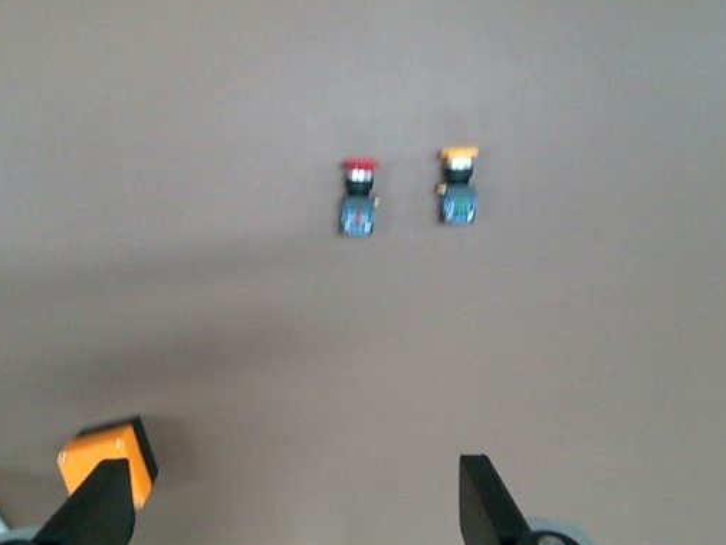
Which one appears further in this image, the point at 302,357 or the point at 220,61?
the point at 302,357

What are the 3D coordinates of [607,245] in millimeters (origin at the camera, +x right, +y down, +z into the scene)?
(274, -31, 638)

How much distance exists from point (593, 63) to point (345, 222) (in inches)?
12.36

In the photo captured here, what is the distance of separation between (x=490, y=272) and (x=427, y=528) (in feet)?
1.053

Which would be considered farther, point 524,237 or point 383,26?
point 524,237

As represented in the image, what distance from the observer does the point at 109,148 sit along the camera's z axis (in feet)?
1.868

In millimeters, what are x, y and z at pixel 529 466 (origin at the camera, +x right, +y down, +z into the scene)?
(199, 232, 679)

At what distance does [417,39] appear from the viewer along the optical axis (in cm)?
57.9

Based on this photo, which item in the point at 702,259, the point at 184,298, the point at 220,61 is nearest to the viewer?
the point at 220,61

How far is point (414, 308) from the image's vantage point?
0.631 meters

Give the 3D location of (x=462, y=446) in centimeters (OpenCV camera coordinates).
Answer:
(11.7, 20.5, 66.6)

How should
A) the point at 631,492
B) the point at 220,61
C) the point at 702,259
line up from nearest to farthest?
1. the point at 220,61
2. the point at 702,259
3. the point at 631,492

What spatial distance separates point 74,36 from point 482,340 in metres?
0.545

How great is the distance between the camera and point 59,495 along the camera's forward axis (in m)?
0.629

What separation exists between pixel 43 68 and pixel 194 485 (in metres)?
0.488

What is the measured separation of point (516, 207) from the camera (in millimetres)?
621

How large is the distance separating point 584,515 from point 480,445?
16.5cm

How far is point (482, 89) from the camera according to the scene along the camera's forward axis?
0.595 m

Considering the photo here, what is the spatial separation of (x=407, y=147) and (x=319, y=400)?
11.82 inches

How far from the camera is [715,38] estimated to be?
607 millimetres

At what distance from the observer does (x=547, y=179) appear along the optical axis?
61.8 cm

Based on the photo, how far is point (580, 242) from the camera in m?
0.634

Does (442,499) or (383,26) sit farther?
(442,499)
